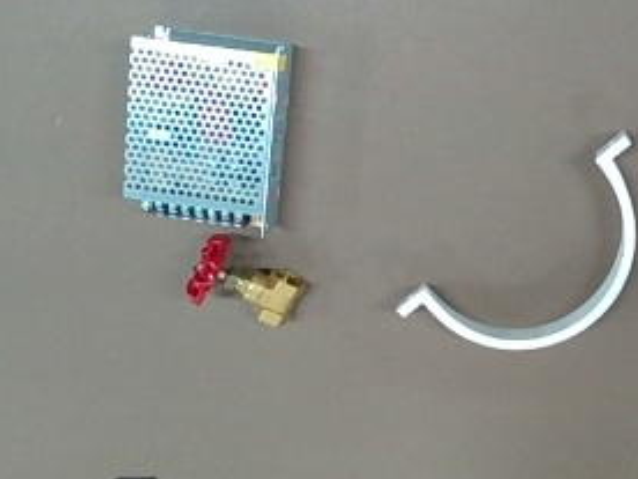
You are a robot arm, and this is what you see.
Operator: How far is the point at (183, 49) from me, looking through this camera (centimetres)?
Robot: It's roughly 60.2 centimetres from the lens.
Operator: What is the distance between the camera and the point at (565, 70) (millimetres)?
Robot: Roughly 583 millimetres.
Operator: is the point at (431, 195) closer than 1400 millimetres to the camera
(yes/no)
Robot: Yes
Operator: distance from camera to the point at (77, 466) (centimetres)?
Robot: About 74.0 centimetres.
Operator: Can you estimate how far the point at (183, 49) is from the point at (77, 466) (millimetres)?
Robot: That's roughly 341 millimetres.
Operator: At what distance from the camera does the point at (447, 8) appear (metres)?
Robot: Depth: 0.592 metres.
